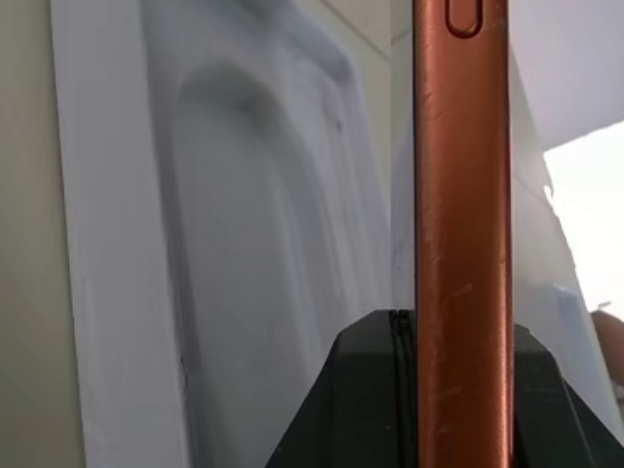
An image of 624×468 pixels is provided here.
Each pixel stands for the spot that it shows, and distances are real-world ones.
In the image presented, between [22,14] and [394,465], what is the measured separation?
0.11m

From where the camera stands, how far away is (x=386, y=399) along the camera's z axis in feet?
0.23

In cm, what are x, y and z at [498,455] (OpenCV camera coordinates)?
(1.7, 2.1, 5.9)

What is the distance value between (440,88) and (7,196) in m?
0.08

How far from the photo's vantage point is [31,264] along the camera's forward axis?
0.367 feet

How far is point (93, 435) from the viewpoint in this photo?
4.29 inches

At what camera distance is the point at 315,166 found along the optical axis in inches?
8.47

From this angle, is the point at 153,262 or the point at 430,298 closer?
the point at 430,298

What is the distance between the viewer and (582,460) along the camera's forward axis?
6.2 cm

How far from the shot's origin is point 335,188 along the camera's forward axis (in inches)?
8.80

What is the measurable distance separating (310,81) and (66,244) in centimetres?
13.2

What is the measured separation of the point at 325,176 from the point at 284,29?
0.169 feet

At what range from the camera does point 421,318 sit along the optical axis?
0.06 meters

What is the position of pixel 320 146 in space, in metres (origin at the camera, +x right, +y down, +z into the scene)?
(0.003, -0.029, 0.224)

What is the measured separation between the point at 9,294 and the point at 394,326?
0.205 feet

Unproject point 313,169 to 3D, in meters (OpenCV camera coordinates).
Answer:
(0.001, -0.020, 0.215)

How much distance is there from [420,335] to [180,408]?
0.194 feet

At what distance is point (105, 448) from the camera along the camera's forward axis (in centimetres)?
10.8

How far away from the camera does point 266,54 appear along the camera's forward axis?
211 millimetres
